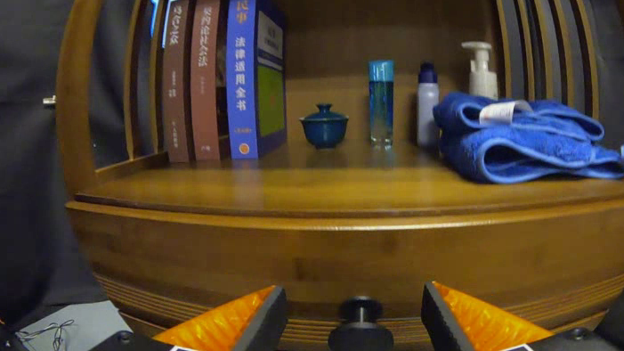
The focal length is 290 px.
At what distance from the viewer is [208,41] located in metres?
0.357

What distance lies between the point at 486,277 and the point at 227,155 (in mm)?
373

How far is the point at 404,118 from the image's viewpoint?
531mm

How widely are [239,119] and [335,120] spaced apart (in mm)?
143

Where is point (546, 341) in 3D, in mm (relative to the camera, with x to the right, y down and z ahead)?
(68, 60, 52)

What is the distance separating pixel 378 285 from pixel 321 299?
4.0 cm

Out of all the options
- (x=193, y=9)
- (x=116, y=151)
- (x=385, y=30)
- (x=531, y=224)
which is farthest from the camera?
(x=116, y=151)

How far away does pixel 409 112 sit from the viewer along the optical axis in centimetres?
52.7

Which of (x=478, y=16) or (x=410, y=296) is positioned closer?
(x=410, y=296)

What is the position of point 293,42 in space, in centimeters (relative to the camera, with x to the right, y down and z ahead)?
(-4.6, -30.3, 52.7)

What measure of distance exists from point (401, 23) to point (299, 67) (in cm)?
22.5

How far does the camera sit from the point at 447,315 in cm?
9.8

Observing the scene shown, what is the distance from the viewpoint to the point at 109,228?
200mm

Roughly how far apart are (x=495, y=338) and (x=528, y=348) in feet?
0.069

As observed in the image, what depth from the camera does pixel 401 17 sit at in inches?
18.71

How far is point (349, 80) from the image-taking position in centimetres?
53.2

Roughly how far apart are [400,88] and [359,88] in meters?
0.079

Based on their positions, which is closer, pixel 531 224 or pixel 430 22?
pixel 531 224

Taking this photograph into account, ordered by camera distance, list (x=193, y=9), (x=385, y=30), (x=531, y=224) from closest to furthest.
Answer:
(x=531, y=224), (x=193, y=9), (x=385, y=30)

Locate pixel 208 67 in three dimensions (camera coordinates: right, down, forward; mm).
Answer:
(-151, -172, 370)

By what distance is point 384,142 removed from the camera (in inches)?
17.58

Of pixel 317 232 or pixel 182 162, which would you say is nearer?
pixel 317 232

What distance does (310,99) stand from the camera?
555mm
